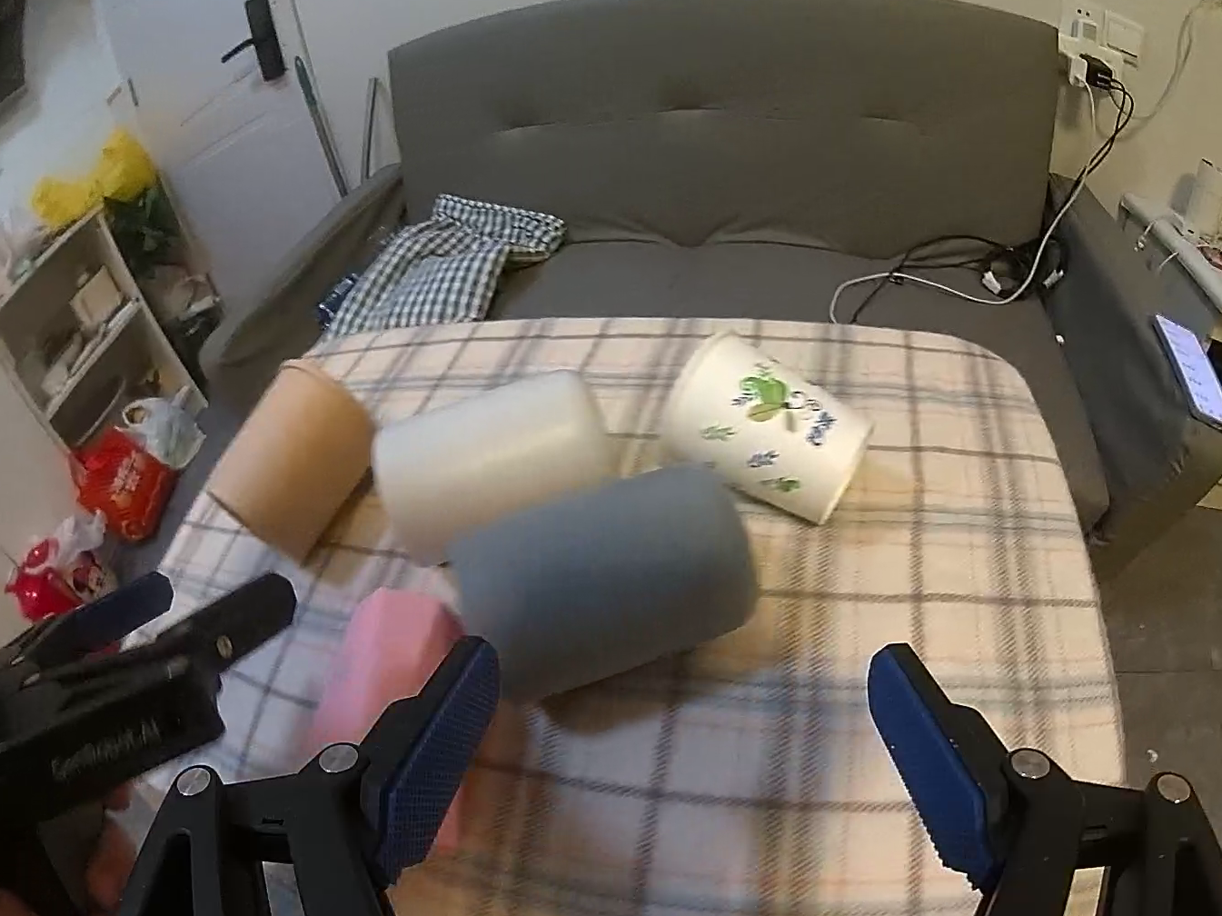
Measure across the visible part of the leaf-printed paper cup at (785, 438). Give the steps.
Actual size ≈ 8.5 cm
Edge pixels: (678, 378), (852, 476)
Apparent size = √((852 - 678)² + (476 - 378)²) = 200 px
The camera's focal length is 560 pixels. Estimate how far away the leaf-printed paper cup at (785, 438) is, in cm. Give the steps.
Distance from the camera = focal length · actual size / apparent size = 560 · 8.5 / 200 = 23.8 cm
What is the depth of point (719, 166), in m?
0.775
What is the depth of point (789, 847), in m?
0.174
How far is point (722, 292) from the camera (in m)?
0.755
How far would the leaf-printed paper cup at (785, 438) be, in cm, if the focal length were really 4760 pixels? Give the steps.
Distance from the camera = focal length · actual size / apparent size = 4760 · 8.5 / 200 = 202.3 cm
